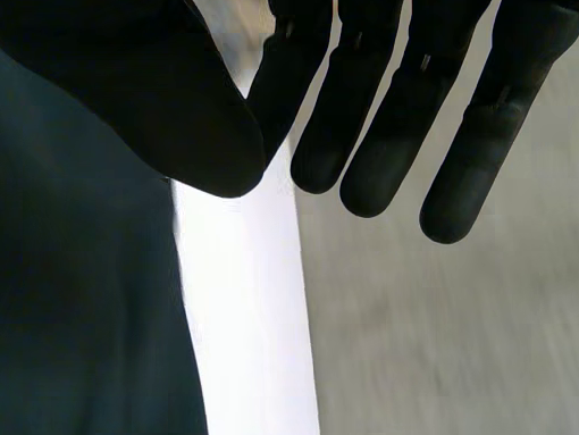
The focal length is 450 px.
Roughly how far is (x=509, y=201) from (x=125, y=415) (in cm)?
54.8

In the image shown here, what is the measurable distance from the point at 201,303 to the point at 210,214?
0.321 feet

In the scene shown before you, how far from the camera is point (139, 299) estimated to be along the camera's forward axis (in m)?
0.306

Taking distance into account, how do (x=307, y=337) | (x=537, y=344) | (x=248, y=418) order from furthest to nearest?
(x=307, y=337) → (x=537, y=344) → (x=248, y=418)

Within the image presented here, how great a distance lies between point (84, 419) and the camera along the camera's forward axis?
0.245 m

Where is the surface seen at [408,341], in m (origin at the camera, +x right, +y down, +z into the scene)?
(0.161, 0.169, 0.597)

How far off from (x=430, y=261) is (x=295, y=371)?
242mm

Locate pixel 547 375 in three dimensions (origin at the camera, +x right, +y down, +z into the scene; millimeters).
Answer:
(312, 191, 518)

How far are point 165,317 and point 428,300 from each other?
1.307 ft

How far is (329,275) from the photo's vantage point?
2.224 feet

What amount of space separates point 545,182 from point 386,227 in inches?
8.96

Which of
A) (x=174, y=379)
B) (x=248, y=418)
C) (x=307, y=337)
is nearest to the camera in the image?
(x=174, y=379)

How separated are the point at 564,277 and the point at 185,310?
47.2 centimetres

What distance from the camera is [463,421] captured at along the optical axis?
0.535m

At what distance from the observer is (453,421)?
21.24 inches

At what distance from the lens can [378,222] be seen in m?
0.679

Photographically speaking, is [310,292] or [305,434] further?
[310,292]

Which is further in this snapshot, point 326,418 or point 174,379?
point 326,418

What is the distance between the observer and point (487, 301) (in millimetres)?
576

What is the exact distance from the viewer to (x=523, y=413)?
51.3 centimetres

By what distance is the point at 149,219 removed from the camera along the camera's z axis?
336 mm

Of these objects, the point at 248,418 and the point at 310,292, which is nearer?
the point at 248,418

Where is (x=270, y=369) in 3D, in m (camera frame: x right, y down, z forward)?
(-0.020, 0.169, 0.492)
